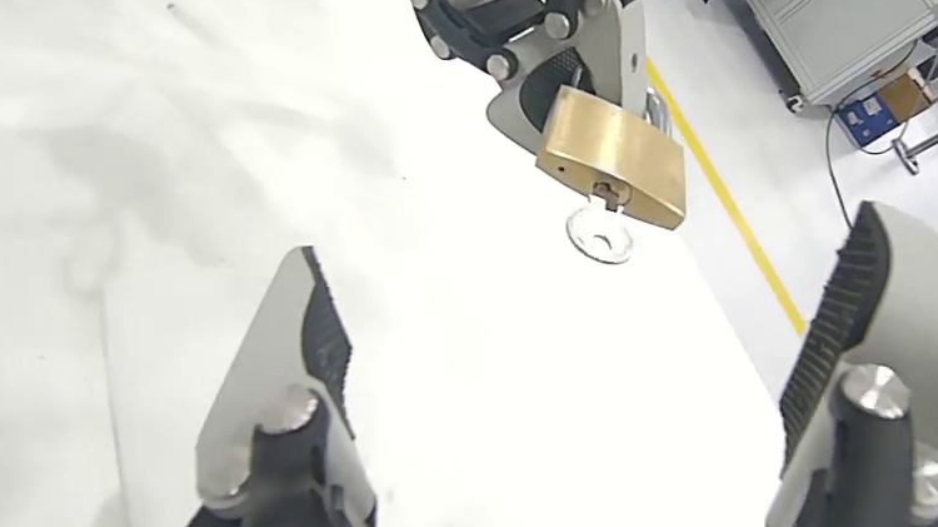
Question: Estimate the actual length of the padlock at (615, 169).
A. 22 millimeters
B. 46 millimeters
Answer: B

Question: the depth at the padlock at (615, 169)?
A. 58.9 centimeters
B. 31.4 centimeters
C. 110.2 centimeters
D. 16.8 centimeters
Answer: D

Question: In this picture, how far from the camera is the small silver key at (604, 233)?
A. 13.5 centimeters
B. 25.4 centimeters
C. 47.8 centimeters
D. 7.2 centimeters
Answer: C

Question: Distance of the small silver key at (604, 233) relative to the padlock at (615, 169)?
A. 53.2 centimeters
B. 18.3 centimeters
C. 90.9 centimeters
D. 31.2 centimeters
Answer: D

